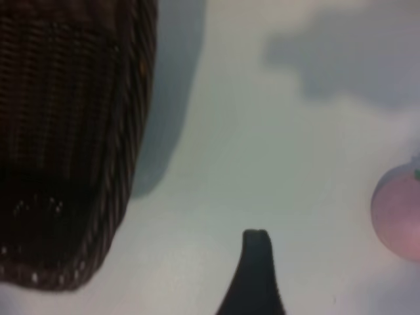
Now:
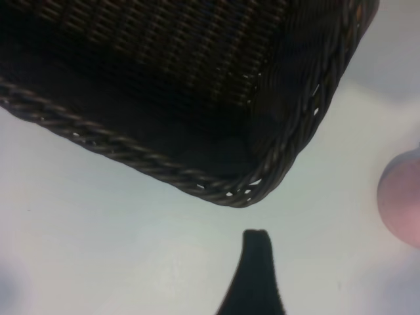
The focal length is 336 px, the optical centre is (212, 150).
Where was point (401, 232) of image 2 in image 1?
[395, 246]
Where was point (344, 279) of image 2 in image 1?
[340, 293]
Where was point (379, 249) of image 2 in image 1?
[374, 262]
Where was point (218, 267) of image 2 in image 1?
[214, 281]
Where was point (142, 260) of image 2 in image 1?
[137, 275]
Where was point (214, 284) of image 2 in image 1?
[210, 299]
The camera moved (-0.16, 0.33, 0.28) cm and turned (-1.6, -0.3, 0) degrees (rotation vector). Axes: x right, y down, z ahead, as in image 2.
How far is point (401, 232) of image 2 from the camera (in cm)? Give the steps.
Same point in image 1: (395, 246)
Lens distortion: small
Without the rotation = (395, 246) rotated by (1.6, 0.3, 0) degrees = (396, 236)
Disparity in x = 396 - 401 = -5 px, too small to triangulate
Depth ≈ 20.5 cm
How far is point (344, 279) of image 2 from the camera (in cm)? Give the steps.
Same point in image 1: (340, 293)
Lens distortion: small
Without the rotation = (340, 293) rotated by (1.6, 0.3, 0) degrees = (341, 282)
Disparity in x = 341 - 344 = -3 px, too small to triangulate
Depth ≈ 22.1 cm
